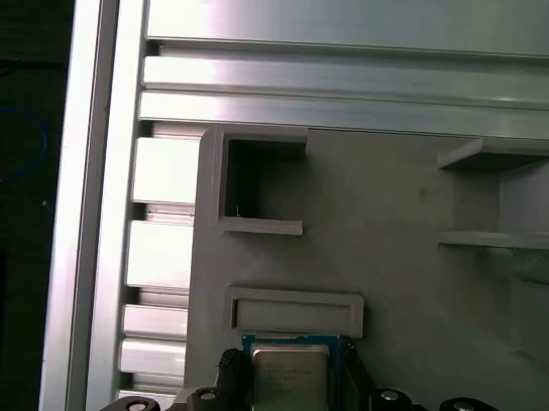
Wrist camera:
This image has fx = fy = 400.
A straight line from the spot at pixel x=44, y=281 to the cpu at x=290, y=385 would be 109.7 cm long.
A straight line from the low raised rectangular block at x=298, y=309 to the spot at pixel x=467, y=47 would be 14.5 cm long.
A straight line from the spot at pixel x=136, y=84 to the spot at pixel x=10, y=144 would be 110.4 cm long.
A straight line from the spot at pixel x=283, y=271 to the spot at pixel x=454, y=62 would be 12.7 cm long.
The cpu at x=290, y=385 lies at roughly 14.7 cm from the camera.
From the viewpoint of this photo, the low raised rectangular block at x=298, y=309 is 16.8 cm away.
